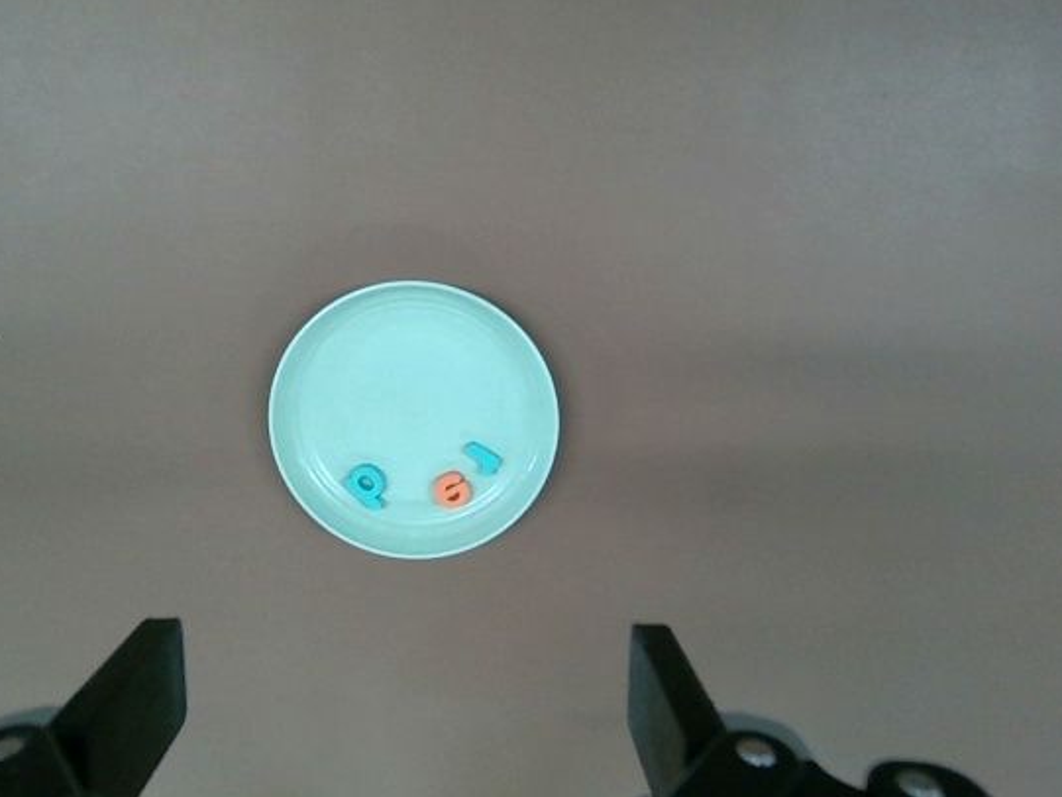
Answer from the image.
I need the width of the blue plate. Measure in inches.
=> My estimate is 7.8 inches.
